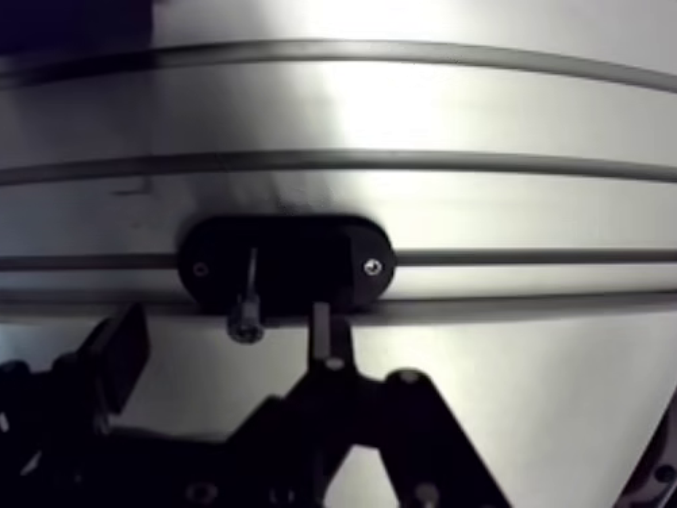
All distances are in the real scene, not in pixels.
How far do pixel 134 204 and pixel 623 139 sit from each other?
0.245m

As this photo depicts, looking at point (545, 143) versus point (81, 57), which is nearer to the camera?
point (81, 57)

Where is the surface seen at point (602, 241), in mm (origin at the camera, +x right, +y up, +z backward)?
(143, 8, -256)

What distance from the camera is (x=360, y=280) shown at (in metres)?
0.244

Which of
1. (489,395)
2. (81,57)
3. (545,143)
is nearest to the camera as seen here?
(81,57)

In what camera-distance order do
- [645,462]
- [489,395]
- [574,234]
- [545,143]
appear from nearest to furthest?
[545,143] → [574,234] → [489,395] → [645,462]

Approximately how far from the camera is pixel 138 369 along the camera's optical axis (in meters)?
0.165

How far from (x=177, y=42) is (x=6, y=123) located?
0.320ft

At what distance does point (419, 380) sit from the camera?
0.122 meters

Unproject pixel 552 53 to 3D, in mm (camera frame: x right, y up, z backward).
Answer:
(99, 93, -211)

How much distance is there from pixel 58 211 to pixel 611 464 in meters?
0.397

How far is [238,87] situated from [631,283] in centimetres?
24.0

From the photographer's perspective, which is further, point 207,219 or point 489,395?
point 489,395

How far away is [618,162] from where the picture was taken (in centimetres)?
24.0

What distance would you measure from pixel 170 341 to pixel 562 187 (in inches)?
8.49

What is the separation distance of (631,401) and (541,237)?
0.147 metres

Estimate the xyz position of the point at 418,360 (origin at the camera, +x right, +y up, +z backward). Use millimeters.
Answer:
(42, -56, -267)

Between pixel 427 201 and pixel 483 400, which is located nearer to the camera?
pixel 427 201

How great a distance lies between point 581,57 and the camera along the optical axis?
0.211 m

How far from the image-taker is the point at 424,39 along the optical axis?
0.208 metres

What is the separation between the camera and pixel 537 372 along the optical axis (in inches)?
10.95

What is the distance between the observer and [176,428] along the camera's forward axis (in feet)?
0.938

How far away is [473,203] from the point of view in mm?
244
